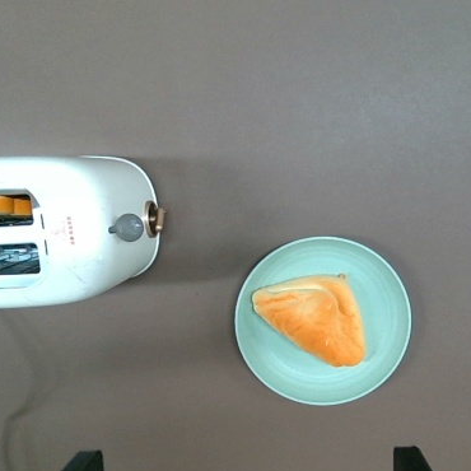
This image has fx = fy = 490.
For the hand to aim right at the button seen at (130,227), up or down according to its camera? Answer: up
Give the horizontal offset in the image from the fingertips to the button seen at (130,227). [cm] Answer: left by 12.3
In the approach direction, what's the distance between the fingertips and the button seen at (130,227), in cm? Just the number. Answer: 27.3
